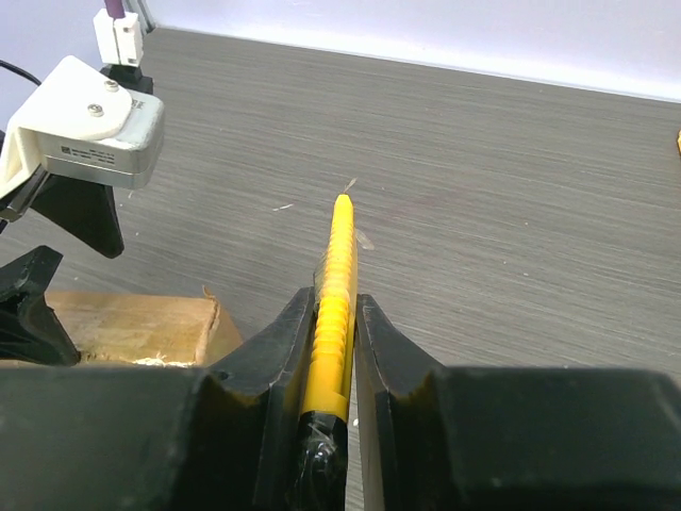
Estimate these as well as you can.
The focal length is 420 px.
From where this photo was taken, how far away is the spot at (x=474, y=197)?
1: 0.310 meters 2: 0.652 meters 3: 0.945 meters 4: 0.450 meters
4
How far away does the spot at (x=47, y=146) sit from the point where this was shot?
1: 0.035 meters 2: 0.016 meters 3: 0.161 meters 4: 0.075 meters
3
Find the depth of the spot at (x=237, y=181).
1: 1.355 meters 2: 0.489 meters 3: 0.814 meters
2
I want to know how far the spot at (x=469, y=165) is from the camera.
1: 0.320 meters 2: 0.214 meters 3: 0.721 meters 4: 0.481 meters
4
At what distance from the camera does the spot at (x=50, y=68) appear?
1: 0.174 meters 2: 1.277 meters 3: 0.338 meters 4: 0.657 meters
4
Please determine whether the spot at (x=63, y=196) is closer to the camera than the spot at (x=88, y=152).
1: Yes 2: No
2
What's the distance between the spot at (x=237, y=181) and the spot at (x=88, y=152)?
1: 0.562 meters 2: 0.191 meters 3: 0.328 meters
3
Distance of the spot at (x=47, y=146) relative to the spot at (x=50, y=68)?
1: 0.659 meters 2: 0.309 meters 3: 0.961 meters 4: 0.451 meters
1
